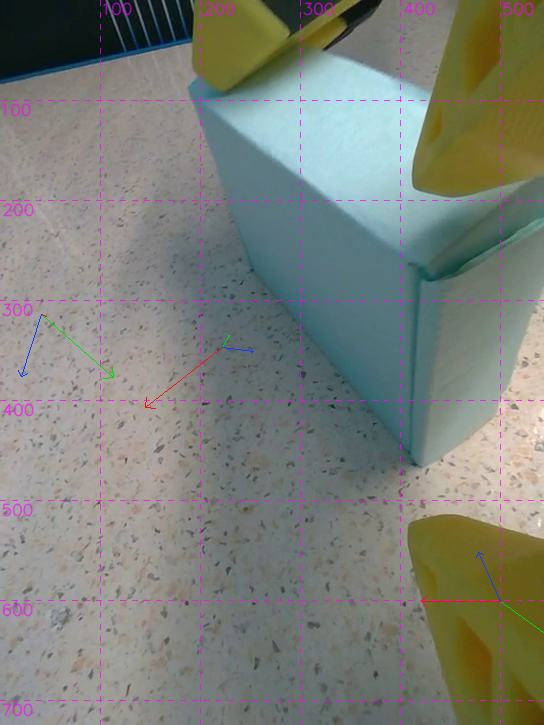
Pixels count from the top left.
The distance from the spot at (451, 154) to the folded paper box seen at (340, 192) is 4.4 cm.
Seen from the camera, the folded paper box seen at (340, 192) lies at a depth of 11.7 cm.
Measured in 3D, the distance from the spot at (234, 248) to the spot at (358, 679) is 22.9 cm.
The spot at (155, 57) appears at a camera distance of 55.3 cm.
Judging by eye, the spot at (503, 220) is 9.8 cm from the camera.
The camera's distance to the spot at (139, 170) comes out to 37.0 cm.
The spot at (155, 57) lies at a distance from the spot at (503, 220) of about 61.1 cm.
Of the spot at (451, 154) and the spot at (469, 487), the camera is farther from the spot at (469, 487).
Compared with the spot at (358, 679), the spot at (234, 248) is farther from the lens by 14.5 cm.
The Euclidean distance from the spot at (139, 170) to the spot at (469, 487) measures 34.7 cm.
